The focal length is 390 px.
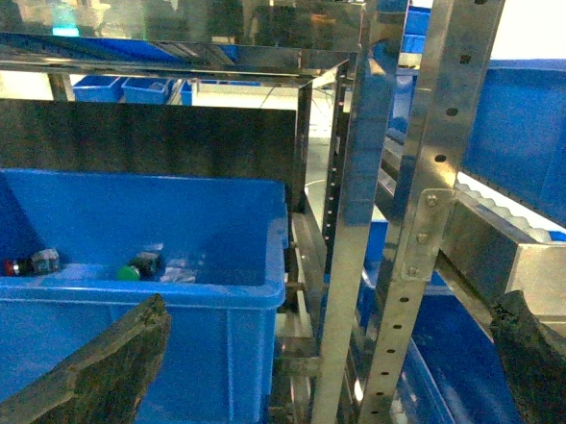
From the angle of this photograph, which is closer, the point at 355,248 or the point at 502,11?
the point at 502,11

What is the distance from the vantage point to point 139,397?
0.289 ft

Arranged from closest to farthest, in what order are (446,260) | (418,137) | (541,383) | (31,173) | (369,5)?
1. (541,383)
2. (369,5)
3. (418,137)
4. (446,260)
5. (31,173)

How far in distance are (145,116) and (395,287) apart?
0.457m

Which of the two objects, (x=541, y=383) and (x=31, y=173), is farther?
(x=31, y=173)

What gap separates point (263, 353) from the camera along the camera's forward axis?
36.2 cm

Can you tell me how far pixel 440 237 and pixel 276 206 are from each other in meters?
0.215

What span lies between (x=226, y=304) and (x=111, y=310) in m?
0.098

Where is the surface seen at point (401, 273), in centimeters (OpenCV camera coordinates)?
(14.7, 7.6, 47.0)

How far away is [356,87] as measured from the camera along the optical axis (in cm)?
34.0

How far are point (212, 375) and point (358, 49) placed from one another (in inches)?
12.68

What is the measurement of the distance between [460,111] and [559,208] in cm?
17.2

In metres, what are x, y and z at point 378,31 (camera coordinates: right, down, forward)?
(0.079, -0.151, 0.319)

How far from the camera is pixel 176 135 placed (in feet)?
2.044

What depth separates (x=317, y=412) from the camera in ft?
1.775

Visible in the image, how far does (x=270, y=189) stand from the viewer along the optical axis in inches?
24.58

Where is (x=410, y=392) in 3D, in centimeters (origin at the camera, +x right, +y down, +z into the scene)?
(26.5, 37.5, 77.5)

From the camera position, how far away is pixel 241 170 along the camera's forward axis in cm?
63.8

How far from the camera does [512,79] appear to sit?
50.8 cm

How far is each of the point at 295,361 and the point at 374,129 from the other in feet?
1.018

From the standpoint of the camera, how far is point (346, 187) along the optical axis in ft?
1.263

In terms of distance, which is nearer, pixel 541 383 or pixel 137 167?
pixel 541 383

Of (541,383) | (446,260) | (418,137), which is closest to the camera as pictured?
(541,383)
